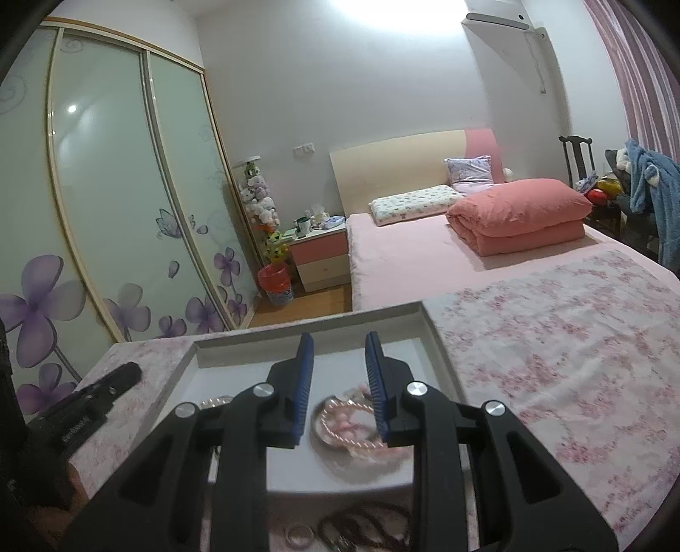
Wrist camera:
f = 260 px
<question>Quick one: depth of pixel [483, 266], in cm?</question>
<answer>96.7</answer>
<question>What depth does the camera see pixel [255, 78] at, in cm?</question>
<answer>171.0</answer>
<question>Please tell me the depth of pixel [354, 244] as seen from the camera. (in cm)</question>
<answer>157.8</answer>
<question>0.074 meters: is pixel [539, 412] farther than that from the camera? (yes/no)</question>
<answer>yes</answer>
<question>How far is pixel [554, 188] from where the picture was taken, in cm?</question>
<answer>88.9</answer>
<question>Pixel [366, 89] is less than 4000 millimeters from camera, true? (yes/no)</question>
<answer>yes</answer>
